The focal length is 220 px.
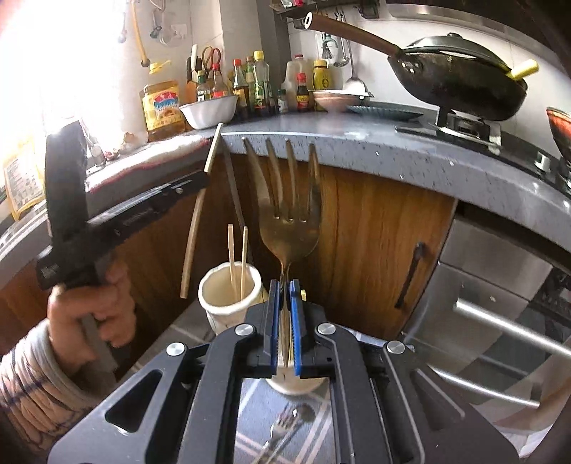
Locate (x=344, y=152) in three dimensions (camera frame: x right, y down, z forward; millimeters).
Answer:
(82, -109, 272)

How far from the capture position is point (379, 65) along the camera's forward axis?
57.1 cm

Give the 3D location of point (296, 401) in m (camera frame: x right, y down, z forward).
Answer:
(0.020, 0.248, 0.256)

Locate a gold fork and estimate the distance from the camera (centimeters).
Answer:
(288,221), 14.4 centimeters

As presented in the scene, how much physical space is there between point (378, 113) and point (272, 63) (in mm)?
567

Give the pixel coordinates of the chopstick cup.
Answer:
(230, 294)

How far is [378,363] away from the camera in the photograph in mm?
63

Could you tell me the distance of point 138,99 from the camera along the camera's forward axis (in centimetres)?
62.0

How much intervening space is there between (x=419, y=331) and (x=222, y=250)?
52.5 centimetres

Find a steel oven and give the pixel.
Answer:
[499, 303]

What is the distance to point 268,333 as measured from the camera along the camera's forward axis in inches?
3.12

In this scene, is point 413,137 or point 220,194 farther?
point 220,194

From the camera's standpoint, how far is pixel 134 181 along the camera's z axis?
1.064 feet

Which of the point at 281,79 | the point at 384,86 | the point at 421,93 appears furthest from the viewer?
the point at 281,79

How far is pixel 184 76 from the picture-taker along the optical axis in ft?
2.154

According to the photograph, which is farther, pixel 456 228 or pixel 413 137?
pixel 413 137

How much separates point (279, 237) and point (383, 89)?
2.676 feet

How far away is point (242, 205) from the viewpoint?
0.565 meters

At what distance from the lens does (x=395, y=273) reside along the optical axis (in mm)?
343

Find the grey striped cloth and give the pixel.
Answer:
[249,410]

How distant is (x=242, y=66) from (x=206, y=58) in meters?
0.193
